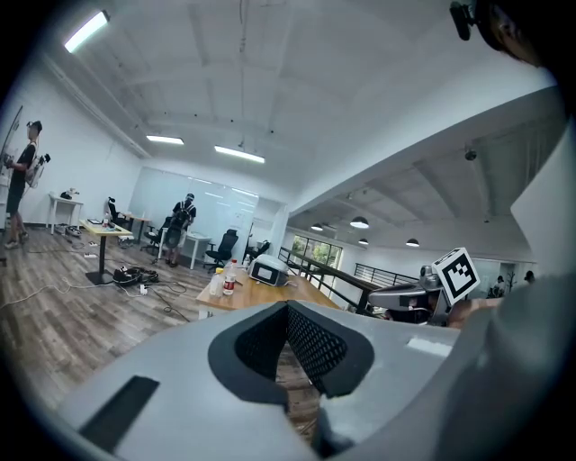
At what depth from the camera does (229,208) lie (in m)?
3.988

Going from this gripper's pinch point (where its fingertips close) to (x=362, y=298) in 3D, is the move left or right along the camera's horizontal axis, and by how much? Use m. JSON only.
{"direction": "right", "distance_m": 0.657}

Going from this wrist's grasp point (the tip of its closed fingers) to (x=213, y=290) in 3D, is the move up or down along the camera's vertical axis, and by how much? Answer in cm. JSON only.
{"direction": "down", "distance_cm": 28.2}

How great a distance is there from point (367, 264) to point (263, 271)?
27.070 feet

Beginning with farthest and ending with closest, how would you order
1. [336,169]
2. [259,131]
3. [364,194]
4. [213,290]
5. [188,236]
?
[364,194]
[259,131]
[188,236]
[336,169]
[213,290]

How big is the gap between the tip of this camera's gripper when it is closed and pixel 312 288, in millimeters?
1395

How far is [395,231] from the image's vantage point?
19.597 feet

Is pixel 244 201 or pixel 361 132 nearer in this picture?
pixel 361 132

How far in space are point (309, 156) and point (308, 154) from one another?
0.245 ft

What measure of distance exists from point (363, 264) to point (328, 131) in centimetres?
760.6

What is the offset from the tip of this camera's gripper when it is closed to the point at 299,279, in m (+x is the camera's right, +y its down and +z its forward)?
(0.130, 0.528, 1.509)

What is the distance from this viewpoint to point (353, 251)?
7.562 metres

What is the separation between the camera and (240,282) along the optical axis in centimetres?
107.0

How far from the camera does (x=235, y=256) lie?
390.3 centimetres

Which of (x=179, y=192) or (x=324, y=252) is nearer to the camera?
(x=179, y=192)

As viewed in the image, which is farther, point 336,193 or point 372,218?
point 372,218

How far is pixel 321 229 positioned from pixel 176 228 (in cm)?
556.1

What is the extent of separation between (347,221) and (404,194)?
11.649ft

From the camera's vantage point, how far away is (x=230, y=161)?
396.0 centimetres

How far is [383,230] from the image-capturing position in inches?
262.91

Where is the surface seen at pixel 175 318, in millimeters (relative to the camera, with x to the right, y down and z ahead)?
(-1304, 1004, 1162)

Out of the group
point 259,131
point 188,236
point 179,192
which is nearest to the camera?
point 188,236

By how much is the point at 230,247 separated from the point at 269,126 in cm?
327.1

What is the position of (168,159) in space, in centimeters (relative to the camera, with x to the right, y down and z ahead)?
(-412.7, -251.7, 349.1)

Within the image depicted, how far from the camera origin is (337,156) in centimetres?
211.0

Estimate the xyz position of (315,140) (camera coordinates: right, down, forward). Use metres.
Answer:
(0.687, -2.314, 2.996)

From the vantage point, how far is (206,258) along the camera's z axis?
3640mm
